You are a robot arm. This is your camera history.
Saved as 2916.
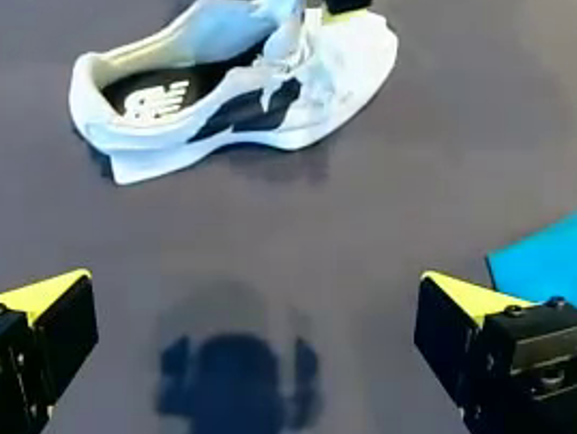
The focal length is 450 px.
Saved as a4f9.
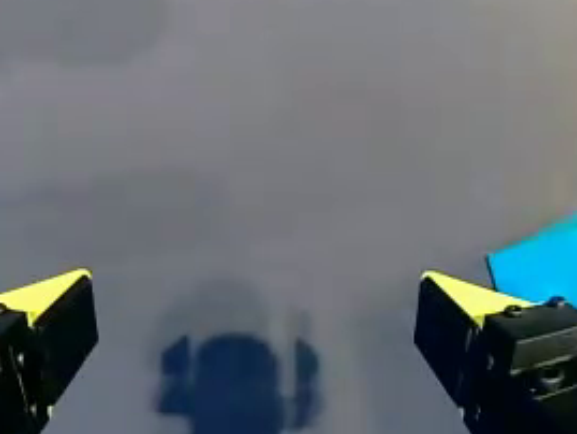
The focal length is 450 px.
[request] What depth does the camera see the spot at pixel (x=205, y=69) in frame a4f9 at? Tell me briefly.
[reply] 41 centimeters or so.
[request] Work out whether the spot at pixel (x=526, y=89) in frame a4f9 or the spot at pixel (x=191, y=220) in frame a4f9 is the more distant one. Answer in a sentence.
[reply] The spot at pixel (x=526, y=89) in frame a4f9 is more distant.
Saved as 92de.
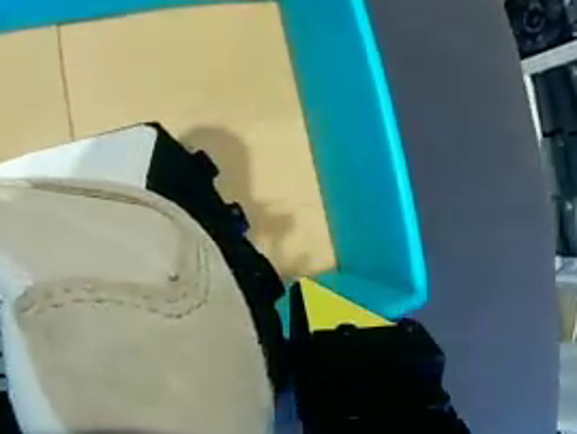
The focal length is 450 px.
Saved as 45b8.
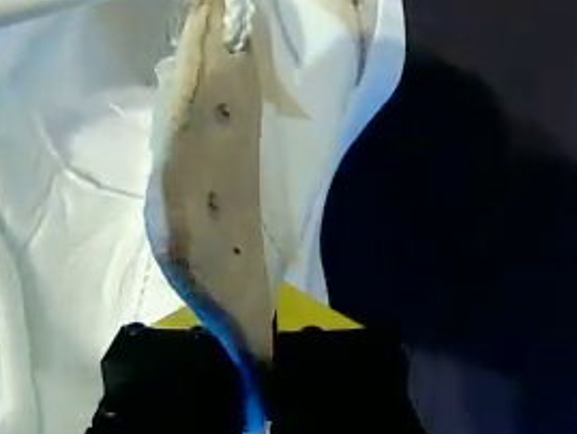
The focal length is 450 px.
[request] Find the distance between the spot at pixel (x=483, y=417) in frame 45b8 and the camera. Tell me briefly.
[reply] Looks like 22 centimeters.
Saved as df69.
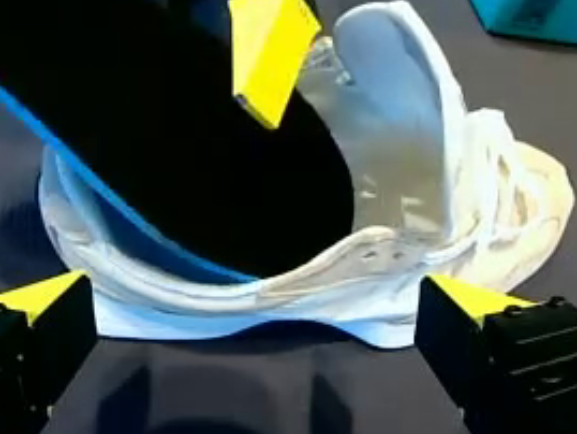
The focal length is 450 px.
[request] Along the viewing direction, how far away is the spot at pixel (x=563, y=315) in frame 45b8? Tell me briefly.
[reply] Looks like 20 centimeters.
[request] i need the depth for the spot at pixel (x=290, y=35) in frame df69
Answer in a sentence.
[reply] Its depth is about 12 centimeters.
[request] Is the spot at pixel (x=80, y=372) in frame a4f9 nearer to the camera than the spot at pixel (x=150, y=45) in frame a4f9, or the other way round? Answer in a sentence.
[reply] It looks like the spot at pixel (x=80, y=372) in frame a4f9 is nearer.
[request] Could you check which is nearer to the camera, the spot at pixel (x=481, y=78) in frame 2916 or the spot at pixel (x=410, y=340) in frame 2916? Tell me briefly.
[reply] Closer: the spot at pixel (x=410, y=340) in frame 2916
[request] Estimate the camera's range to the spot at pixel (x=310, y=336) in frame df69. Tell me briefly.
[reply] Maybe 24 centimeters.
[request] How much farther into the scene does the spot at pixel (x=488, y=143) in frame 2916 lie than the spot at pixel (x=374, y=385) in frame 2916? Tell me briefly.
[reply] Estimated 6 centimeters.
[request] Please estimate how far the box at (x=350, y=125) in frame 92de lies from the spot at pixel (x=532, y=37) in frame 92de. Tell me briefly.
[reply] Roughly 137 centimeters in a straight line.
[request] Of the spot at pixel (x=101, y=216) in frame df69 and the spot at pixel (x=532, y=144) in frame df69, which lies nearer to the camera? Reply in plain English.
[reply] The spot at pixel (x=101, y=216) in frame df69, by the look of it.
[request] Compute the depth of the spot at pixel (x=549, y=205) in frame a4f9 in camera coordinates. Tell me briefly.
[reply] Maybe 43 centimeters.
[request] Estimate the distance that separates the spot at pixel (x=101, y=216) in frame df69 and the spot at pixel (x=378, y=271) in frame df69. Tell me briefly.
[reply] Roughly 10 centimeters in a straight line.
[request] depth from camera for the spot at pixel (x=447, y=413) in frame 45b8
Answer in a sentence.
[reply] The camera is 22 centimeters from the spot at pixel (x=447, y=413) in frame 45b8.
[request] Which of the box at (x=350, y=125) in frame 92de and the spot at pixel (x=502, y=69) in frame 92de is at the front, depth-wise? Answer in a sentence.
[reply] That would be the box at (x=350, y=125) in frame 92de.
